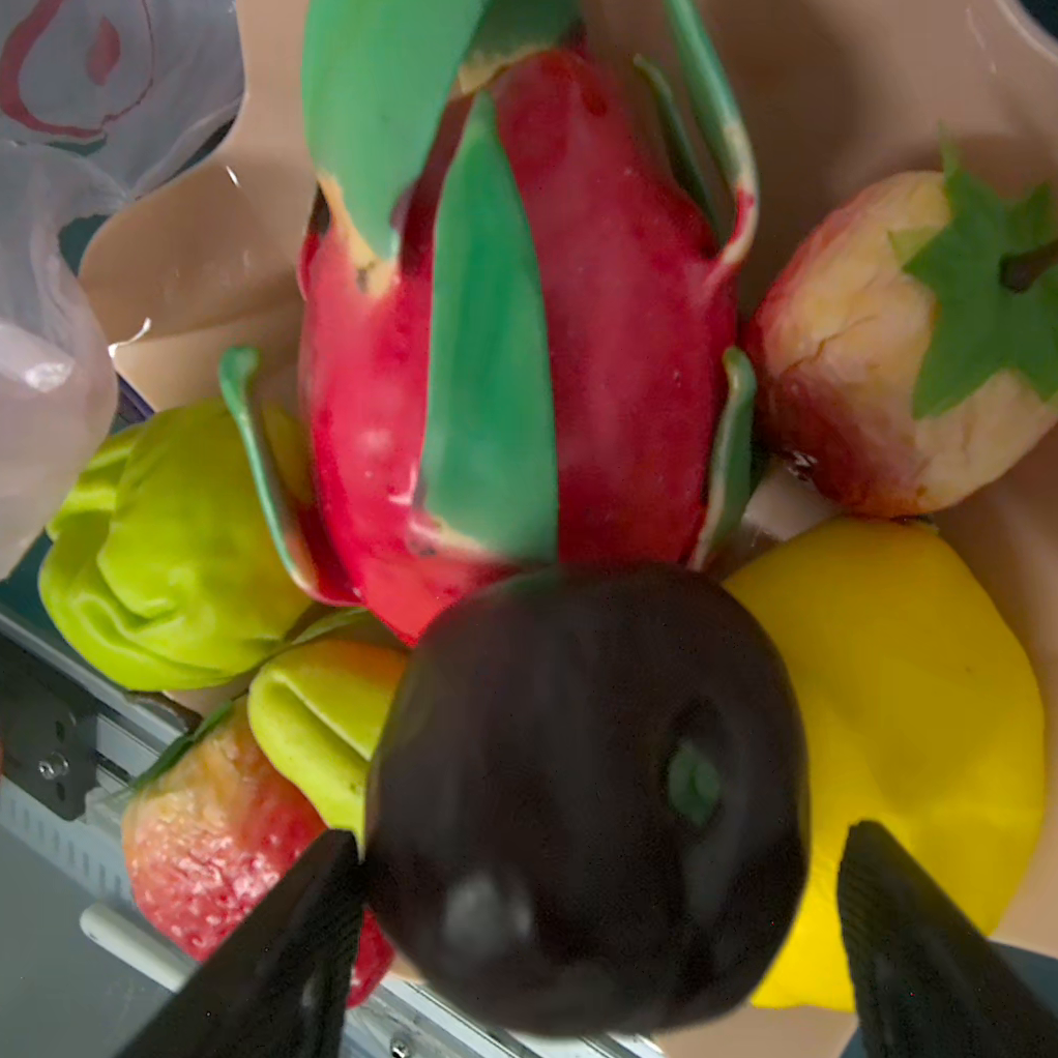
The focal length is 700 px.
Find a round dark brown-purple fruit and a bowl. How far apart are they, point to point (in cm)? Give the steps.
Round dark brown-purple fruit: at (591, 758), depth ≈ 8.0 cm
Bowl: at (881, 41), depth ≈ 11.9 cm
Offset in the image plane ≈ 11.1 cm
Depth offset = 11.9 - 8.0 = 3.9 cm
Straight-line distance = sqrt(offset in the image plane^2 + depth offset^2) = sqrt(11.1^2 + 3.9^2) = 11.8 cm
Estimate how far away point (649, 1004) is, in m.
0.076
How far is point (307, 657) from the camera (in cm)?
15.2
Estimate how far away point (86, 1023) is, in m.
0.405
